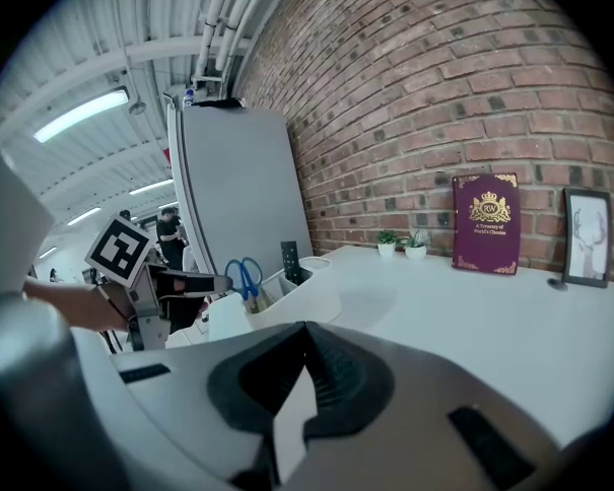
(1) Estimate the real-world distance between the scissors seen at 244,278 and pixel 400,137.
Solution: 22.7 inches.
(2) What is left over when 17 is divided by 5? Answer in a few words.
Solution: A remainder of 2
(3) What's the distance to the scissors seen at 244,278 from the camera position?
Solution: 9.9 inches.
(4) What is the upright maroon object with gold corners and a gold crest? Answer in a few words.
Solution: A book
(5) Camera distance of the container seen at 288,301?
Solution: 8.7 inches.
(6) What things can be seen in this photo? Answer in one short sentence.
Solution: There is a white table with a book, a framed picture, two small potted plants and a white holder with scissors, beside a brick wall.
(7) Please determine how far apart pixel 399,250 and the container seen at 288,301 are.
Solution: 17.9 inches.
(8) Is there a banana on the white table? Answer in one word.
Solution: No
